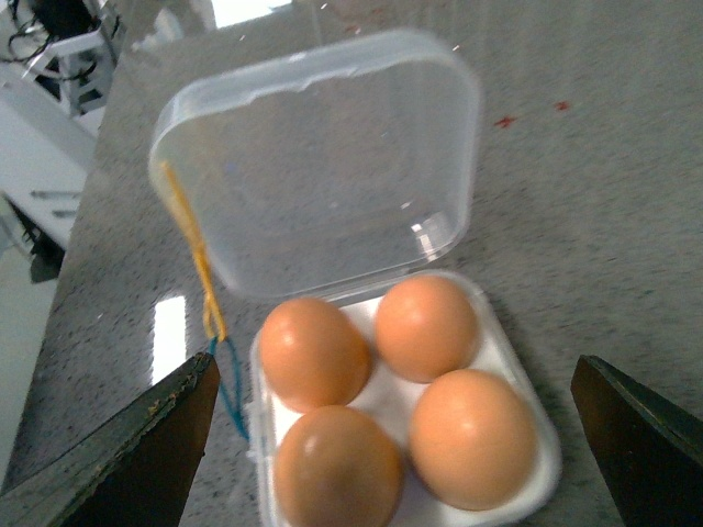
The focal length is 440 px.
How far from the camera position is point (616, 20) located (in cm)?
40.5

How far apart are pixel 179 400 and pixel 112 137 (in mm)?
410

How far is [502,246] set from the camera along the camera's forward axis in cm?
24.8

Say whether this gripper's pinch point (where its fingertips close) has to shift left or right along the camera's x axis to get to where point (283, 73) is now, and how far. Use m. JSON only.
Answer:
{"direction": "left", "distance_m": 0.026}

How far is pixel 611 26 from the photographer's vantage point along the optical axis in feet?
1.31

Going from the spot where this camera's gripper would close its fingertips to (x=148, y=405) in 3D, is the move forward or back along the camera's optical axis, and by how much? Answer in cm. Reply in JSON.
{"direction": "back", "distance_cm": 2.2}

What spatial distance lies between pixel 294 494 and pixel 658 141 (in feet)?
1.01

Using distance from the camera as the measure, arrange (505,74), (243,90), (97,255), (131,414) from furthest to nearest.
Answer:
(505,74), (97,255), (243,90), (131,414)

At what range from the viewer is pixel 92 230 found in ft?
1.05

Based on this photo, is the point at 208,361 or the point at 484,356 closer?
the point at 208,361

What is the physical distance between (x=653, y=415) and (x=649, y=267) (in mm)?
178

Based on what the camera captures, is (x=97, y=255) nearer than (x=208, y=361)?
No

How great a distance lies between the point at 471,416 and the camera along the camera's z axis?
13.1 cm

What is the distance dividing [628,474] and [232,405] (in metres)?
0.17

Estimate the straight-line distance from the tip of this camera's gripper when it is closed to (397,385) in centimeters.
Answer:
7.6

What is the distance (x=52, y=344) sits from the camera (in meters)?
0.26

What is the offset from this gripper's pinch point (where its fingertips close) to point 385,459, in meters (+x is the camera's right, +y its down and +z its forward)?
(0.002, 0.037, 0.035)

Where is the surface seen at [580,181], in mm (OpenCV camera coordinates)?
(143, -55, 272)

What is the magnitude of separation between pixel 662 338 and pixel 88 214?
0.38m

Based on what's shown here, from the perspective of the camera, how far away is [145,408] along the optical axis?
3.04 inches

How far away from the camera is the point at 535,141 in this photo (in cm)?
30.7

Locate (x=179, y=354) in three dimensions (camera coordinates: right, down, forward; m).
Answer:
(-0.093, 0.046, 0.235)

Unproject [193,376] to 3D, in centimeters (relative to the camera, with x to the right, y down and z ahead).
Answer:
(-3.2, 2.2, 8.8)

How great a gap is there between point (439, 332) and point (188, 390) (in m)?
0.10

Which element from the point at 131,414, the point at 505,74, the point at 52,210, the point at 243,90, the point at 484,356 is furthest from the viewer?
the point at 52,210

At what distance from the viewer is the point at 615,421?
0.281 feet
